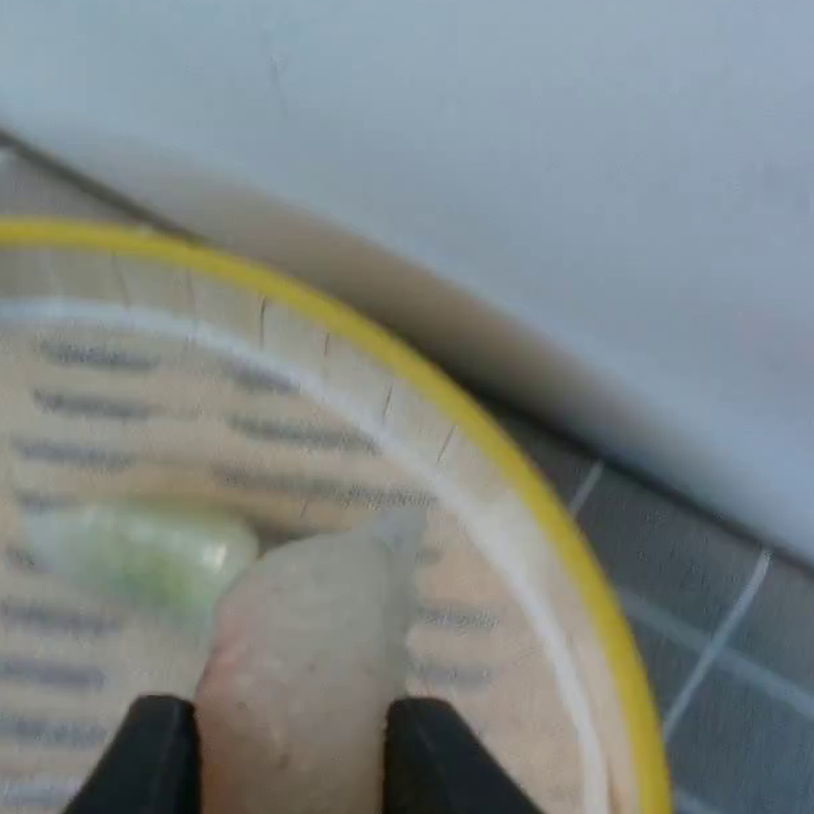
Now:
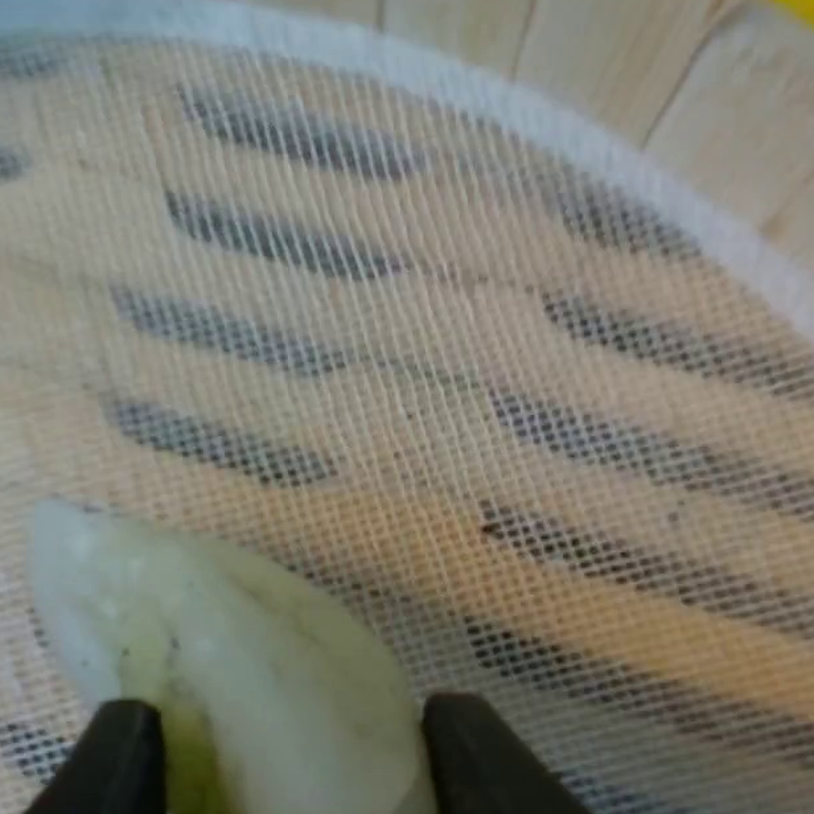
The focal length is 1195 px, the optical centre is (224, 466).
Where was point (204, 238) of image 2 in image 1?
[53, 411]
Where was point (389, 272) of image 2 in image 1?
[147, 419]
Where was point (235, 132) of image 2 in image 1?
[64, 357]
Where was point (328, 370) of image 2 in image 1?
[122, 470]
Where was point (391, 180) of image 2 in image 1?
[144, 373]
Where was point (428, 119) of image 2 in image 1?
[159, 342]
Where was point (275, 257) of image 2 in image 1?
[90, 417]
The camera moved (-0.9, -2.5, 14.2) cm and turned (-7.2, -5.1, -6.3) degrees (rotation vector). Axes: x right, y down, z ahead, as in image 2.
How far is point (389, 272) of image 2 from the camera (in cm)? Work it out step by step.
In image 1: (147, 419)
Lens distortion: small
Without the rotation = (147, 419) rotated by (7.2, 5.1, 6.3) degrees = (267, 265)
Shift in x = 267 − 389 = -122 px
Pixels from centre = 267 − 224 = 43 px
Depth = (focal length × move right − pixels from centre × move ahead) ÷ shift = (1195 × (-0.9) − 43 × 14.2) ÷ (-122) = (-1075.5 − 610.6) ÷ (-122) = -1686.1 ÷ (-122) = 13.8 cm
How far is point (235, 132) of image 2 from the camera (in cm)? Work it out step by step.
In image 1: (64, 357)
Lens distortion: small
Without the rotation = (64, 357) rotated by (7.2, 5.1, 6.3) degrees = (190, 193)
Shift in y = 193 − 132 = 61 px
Pixels from centre = 193 − 466 = -273 px
Depth = (focal length × move down − pixels from centre × move ahead) ÷ shift = (1195 × (-2.5) − (-273) × 14.2) ÷ 61 = (-2987.5 − (-3876.6)) ÷ 61 = 889.1 ÷ 61 = 14.6 cm
